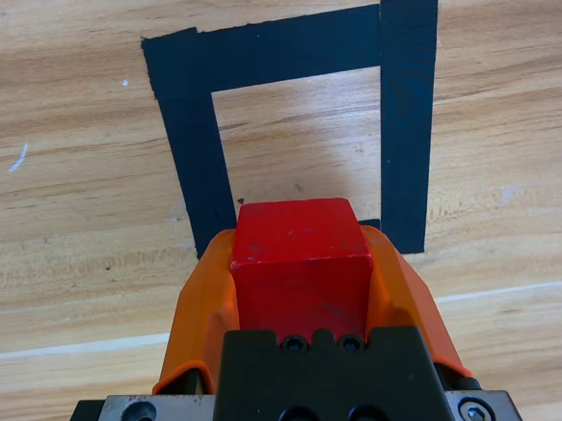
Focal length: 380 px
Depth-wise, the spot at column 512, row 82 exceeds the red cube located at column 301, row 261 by 0.03 meters.
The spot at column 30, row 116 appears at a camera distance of 0.14 meters.
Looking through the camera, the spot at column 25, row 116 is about 0.14 meters away.
